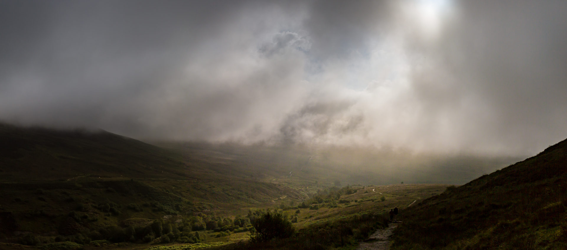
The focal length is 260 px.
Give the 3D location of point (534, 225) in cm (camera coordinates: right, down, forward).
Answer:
(1308, 521, 1332)

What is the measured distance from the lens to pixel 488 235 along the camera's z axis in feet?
47.7

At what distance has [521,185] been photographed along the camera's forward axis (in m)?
27.6

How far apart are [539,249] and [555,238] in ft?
4.04

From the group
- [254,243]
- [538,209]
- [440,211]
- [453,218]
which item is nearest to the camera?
[538,209]

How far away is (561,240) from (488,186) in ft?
99.0

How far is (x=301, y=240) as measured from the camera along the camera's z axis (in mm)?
26094

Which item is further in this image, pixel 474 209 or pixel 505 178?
pixel 505 178

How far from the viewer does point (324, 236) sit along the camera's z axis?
23.9 metres

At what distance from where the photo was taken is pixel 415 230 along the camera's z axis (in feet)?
74.9

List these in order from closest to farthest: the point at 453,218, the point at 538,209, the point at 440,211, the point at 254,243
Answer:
the point at 538,209 < the point at 453,218 < the point at 440,211 < the point at 254,243

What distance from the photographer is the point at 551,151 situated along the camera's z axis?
38406 millimetres

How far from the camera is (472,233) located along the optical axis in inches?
677

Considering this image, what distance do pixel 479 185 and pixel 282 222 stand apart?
29.6 meters

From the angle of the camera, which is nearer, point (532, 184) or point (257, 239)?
point (532, 184)

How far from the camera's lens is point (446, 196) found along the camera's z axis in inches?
1654

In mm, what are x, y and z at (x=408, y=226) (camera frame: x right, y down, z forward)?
(12493, 10080, 25484)

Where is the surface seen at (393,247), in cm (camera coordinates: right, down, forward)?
(803, 898, 1872)

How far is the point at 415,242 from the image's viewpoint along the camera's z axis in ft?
62.4

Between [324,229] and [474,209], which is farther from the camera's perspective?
[324,229]

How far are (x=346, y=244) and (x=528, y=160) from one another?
123 ft

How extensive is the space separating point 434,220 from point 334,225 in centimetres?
1656

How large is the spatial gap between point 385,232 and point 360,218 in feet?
40.8
